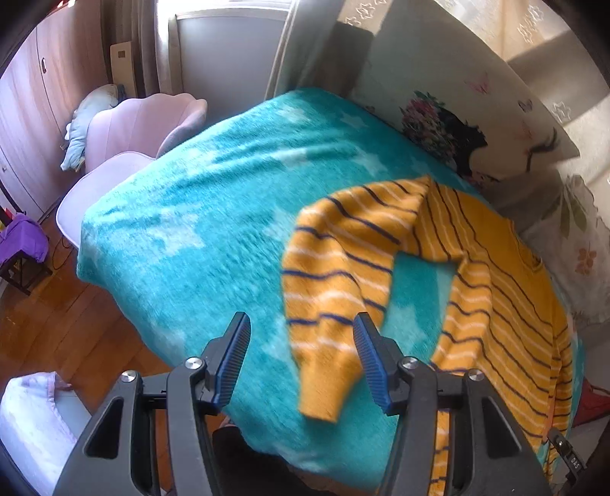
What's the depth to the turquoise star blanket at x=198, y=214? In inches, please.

I'd say 8.7 in.

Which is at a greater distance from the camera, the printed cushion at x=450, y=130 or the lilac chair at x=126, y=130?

Farther: the lilac chair

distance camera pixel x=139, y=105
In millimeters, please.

I'd estimate 584 mm.

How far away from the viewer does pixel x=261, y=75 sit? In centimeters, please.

Roughly 54.8 cm.

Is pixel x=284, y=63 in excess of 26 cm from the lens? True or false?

true

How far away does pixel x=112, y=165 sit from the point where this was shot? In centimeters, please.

Roughly 58.4 cm.

